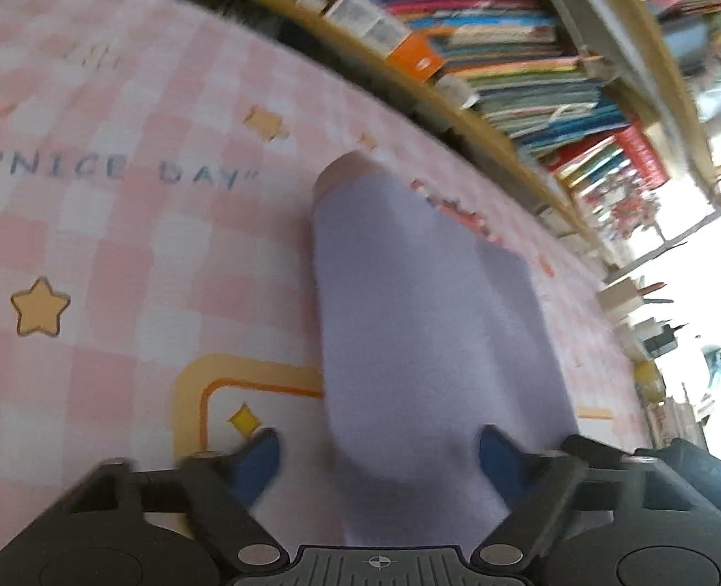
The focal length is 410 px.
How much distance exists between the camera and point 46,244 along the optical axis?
0.136m

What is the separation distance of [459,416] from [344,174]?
134 millimetres

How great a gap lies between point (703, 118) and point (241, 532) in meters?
0.708

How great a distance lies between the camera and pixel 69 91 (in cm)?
17.4

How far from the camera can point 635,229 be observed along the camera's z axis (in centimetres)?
68.2

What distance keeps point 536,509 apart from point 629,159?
2.604ft

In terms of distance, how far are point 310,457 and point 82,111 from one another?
22.0 centimetres

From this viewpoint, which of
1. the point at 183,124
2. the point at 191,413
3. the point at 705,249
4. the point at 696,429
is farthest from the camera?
the point at 705,249

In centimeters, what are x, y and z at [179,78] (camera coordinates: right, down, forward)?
(-12.5, -15.0, 23.9)

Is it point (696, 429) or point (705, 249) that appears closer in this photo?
point (696, 429)

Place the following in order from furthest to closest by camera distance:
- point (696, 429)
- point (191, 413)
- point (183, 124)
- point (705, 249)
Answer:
point (705, 249) > point (696, 429) > point (183, 124) > point (191, 413)

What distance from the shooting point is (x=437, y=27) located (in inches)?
16.83

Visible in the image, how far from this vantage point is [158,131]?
8.09 inches

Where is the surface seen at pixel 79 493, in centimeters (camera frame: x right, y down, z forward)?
(-6.4, 4.3, 6.9)

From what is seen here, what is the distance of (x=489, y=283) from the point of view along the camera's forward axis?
21.0 centimetres

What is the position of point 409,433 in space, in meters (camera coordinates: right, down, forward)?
(0.017, 0.049, 0.137)

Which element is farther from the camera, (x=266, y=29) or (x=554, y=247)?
(x=554, y=247)

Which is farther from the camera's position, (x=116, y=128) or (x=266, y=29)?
(x=266, y=29)

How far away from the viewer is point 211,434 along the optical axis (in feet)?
0.480

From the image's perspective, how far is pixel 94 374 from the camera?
12.8 cm

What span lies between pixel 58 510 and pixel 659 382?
759mm

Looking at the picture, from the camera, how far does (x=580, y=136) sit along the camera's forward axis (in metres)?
0.559

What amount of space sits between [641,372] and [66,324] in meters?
0.780
